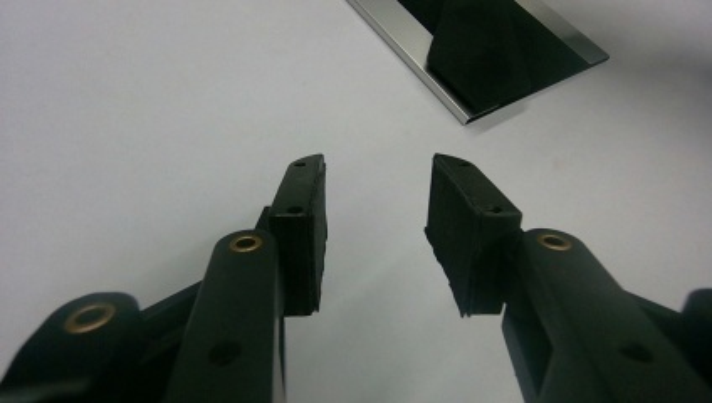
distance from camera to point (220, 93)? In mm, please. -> 191 mm from the camera.
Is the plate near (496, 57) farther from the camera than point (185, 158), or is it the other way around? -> That's the plate near (496, 57).
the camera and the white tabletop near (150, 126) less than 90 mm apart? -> no
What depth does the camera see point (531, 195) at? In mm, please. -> Looks like 196 mm.
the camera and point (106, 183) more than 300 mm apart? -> no
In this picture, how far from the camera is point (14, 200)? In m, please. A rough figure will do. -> That's 0.14 m.
